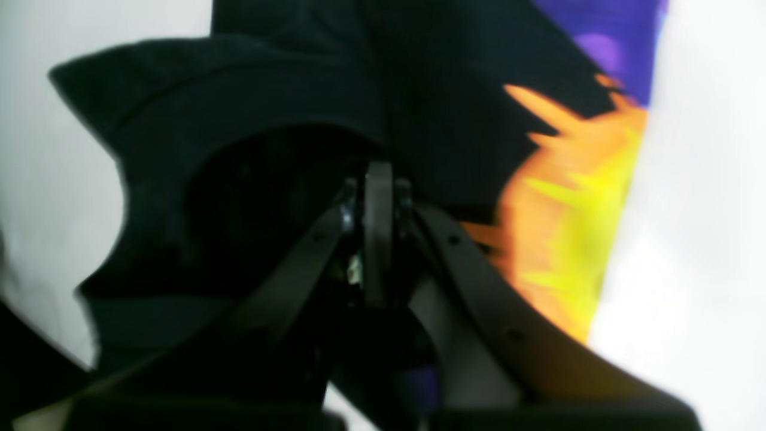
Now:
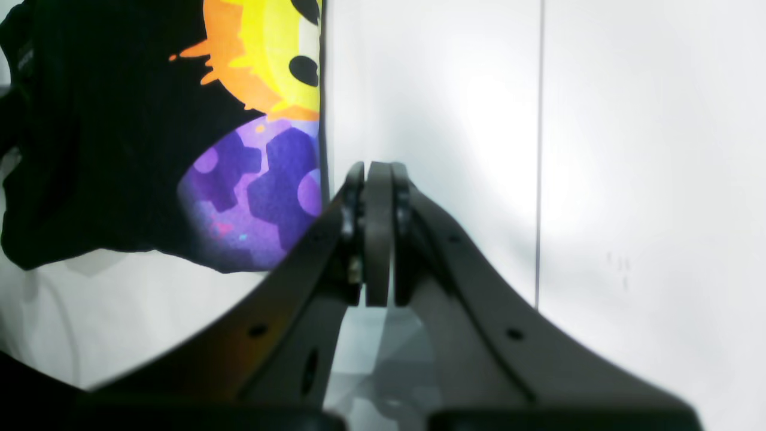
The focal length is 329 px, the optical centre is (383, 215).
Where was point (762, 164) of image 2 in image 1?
out of view
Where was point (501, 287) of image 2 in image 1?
on the gripper
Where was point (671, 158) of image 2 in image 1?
out of view
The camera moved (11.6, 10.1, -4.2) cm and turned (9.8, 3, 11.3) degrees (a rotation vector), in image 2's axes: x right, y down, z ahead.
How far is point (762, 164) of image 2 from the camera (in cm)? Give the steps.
In image 1: out of view, so can't triangulate
Depth ≈ 13.3 cm
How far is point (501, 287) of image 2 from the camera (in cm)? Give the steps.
In image 1: it moves with the camera, so can't triangulate
Depth ≈ 7.0 cm
